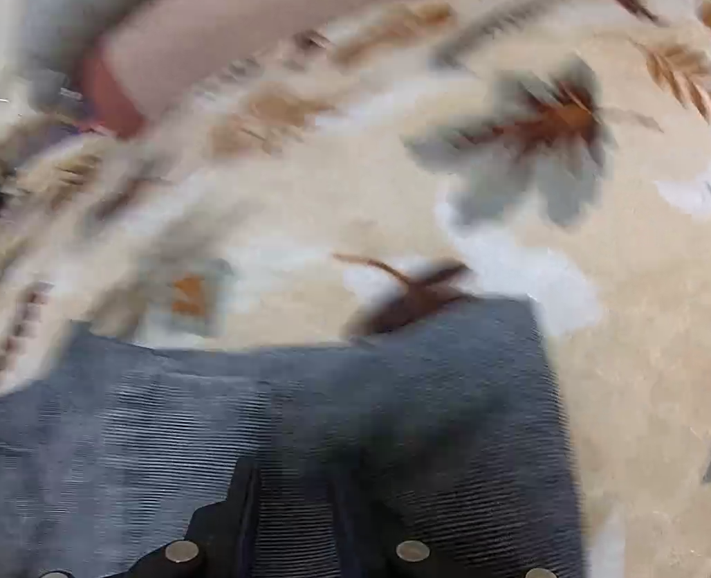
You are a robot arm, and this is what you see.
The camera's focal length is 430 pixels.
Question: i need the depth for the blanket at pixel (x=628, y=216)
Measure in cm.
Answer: About 16.1 cm.

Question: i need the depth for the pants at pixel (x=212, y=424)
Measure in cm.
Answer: About 14.1 cm.

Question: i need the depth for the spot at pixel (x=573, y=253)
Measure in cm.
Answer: About 16.1 cm.

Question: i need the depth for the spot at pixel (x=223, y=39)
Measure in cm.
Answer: About 50.9 cm.

